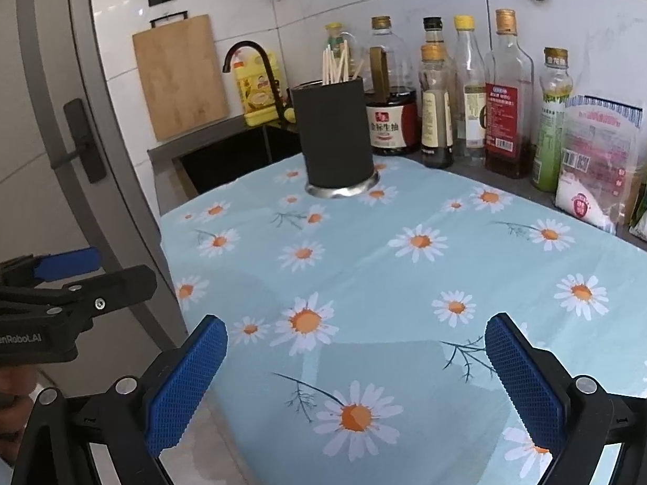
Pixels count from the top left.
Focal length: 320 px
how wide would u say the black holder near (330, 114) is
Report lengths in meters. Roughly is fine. Roughly 0.10 meters.
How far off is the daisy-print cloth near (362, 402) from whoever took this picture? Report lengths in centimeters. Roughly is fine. Roughly 21 centimeters.
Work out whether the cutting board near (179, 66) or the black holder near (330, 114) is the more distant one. The cutting board is the farther one.
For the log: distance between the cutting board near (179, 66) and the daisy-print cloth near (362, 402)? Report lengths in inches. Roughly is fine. 40 inches
